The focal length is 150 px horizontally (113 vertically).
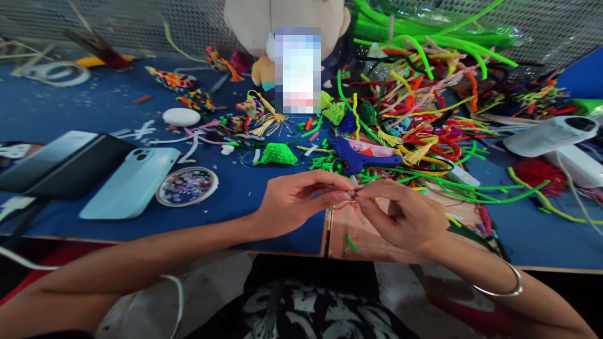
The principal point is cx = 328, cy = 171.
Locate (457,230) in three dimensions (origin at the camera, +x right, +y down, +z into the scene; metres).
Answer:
(0.208, 0.127, 0.243)

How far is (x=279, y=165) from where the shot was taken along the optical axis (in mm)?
279

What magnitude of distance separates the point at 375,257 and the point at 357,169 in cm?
17.3

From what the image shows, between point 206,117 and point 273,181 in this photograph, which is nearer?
point 273,181

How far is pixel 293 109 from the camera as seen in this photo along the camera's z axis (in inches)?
15.32

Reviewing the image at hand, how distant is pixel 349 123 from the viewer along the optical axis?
0.314 meters

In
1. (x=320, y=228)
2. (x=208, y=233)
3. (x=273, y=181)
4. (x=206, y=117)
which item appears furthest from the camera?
(x=206, y=117)

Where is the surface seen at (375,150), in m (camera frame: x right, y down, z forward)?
(0.099, -0.056, 0.309)

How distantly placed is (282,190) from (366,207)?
0.075 metres

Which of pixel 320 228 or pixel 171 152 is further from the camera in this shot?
pixel 171 152

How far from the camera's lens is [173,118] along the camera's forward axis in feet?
0.995

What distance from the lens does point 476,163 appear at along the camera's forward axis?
0.322m

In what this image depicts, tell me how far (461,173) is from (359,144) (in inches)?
8.05

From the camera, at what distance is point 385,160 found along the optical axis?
0.859ft

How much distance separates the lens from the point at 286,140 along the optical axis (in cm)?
30.4

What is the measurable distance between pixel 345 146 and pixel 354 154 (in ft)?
0.088

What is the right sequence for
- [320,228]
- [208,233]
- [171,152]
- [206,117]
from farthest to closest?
1. [206,117]
2. [171,152]
3. [320,228]
4. [208,233]

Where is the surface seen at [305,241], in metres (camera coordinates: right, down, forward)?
(-0.032, 0.132, 0.214)

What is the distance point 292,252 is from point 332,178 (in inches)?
6.61

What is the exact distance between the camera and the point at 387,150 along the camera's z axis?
307mm

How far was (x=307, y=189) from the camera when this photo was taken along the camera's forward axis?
175 millimetres

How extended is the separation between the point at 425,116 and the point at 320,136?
0.228 metres

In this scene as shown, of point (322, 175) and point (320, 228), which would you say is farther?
point (320, 228)
